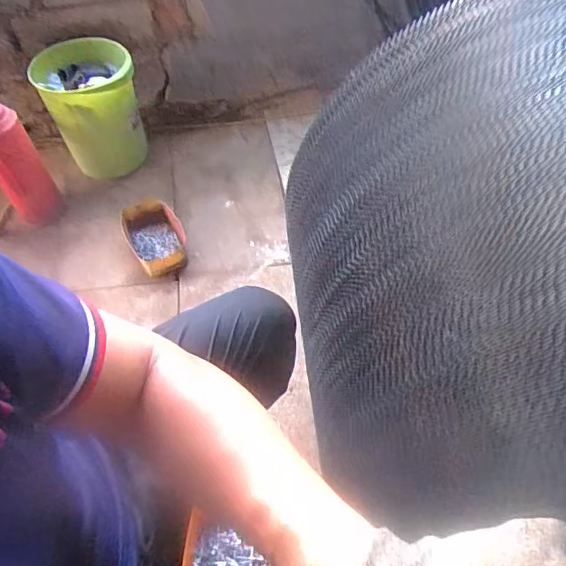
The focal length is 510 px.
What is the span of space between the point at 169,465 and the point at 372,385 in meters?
0.186

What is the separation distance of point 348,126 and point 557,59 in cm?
21.2

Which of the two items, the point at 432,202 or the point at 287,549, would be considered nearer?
the point at 287,549

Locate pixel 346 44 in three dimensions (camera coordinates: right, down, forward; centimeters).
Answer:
(16.6, -62.0, 132.0)

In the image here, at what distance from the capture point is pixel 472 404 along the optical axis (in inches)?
14.18

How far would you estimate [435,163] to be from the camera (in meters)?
0.460

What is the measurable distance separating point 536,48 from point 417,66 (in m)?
0.113

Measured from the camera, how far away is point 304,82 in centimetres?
145.8

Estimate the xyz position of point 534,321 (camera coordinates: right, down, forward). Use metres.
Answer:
(0.176, 0.027, 0.354)

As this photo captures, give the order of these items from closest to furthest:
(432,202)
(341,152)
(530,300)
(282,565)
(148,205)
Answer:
(282,565), (530,300), (432,202), (341,152), (148,205)

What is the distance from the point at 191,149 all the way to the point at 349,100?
86.0 cm

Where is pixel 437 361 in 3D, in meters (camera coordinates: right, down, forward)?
(0.120, 0.061, 0.393)

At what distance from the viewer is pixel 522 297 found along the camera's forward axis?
36.5cm

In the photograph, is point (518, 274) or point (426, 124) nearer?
point (518, 274)

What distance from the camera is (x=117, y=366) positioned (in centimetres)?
38.0

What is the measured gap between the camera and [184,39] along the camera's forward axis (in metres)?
1.327

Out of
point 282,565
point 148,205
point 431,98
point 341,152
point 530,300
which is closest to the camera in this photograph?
point 282,565

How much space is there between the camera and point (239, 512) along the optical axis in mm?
316

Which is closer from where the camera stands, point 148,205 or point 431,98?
point 431,98

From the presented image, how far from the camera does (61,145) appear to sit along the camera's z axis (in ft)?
4.600

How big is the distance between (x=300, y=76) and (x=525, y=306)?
1.252m

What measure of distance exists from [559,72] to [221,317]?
484mm

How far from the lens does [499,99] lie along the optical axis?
0.454 metres
